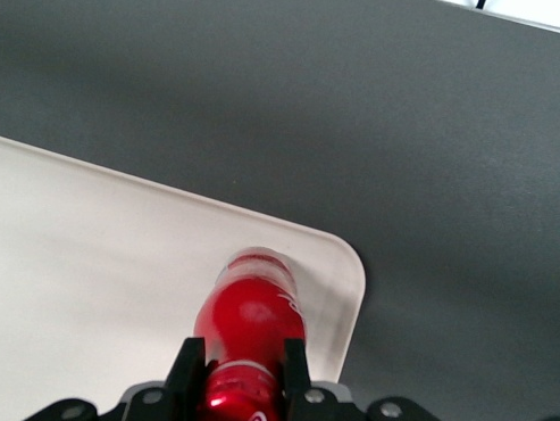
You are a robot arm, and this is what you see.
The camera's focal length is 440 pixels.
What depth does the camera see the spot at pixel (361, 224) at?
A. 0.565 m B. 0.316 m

B.

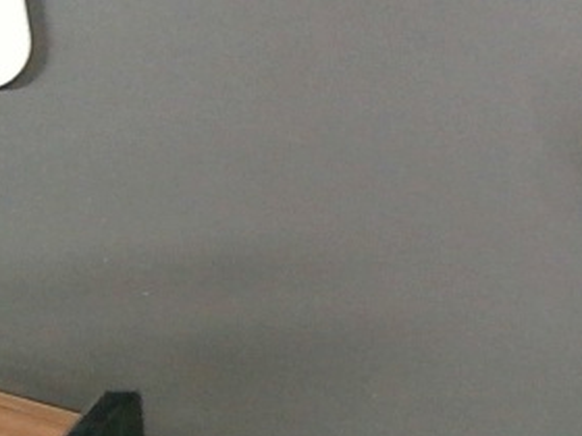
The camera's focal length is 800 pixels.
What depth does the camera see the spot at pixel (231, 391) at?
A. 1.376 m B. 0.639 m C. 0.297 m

B.

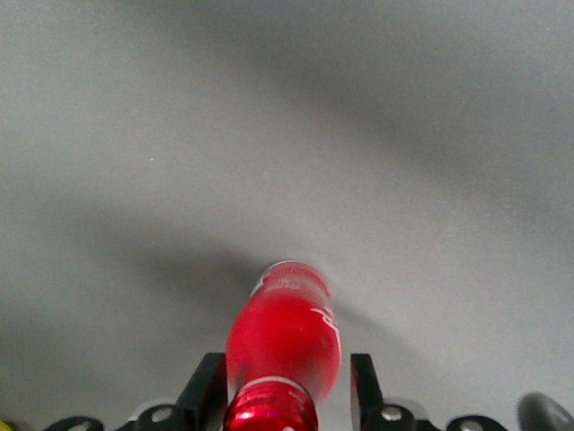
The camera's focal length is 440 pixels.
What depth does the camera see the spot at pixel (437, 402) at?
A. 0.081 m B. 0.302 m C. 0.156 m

B.

